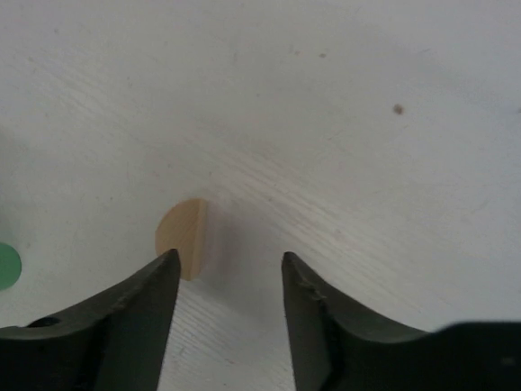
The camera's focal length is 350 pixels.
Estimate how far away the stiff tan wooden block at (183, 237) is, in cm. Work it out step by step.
Actual size ≈ 2.5 cm
Edges: (155, 235), (203, 240)
Size in the image = sqrt((203 - 155)^2 + (240 - 235)^2) = 48 px
Distance from the camera = focal length * actual size / size in the image = 350 * 2.5 / 48 = 18.2 cm
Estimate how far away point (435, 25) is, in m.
0.209
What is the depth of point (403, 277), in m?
0.209
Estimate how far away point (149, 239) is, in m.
0.213
